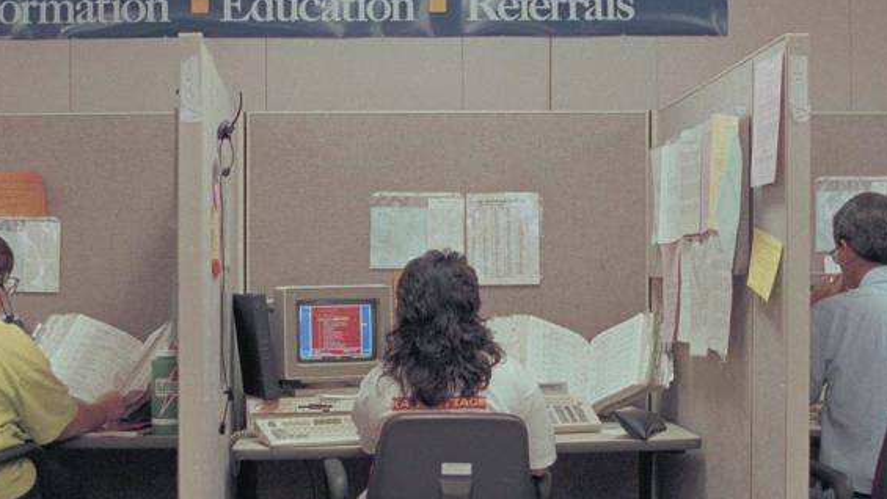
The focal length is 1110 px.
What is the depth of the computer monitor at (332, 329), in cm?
285.0
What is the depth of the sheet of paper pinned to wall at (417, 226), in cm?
299.8
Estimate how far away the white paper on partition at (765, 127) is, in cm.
214.6
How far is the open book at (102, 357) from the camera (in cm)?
283.8
